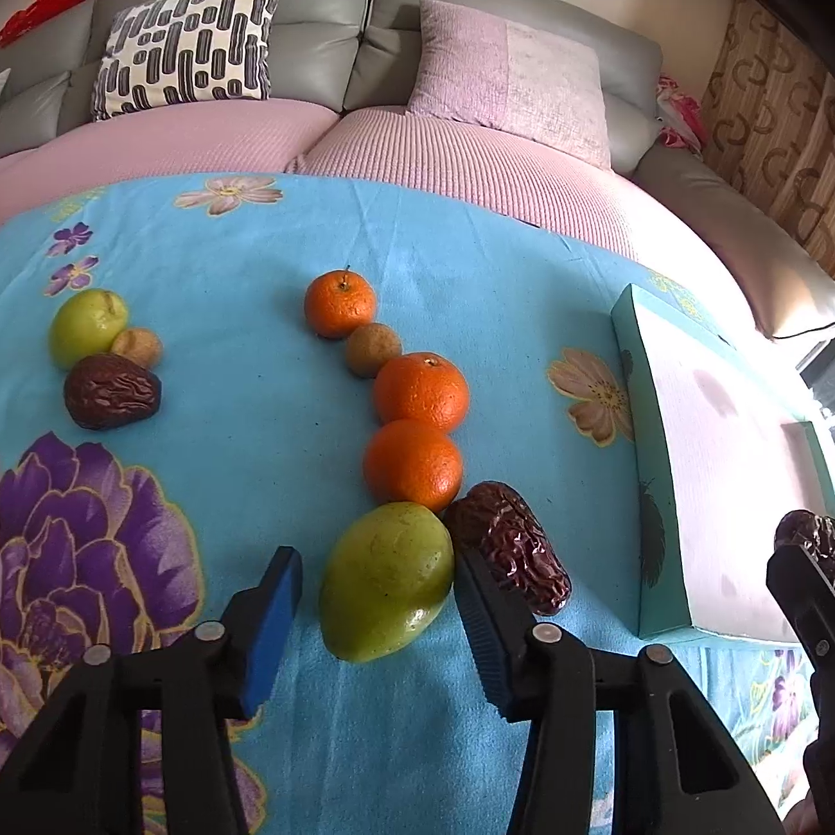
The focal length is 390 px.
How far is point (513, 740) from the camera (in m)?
0.107
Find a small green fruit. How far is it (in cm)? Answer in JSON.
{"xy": [386, 584], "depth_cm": 10.4}
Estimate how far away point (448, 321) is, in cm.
20.8
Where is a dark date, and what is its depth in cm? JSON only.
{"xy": [490, 520], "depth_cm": 12.3}
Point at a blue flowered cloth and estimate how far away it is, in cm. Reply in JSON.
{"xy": [148, 552], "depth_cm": 12.1}
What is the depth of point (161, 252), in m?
0.206
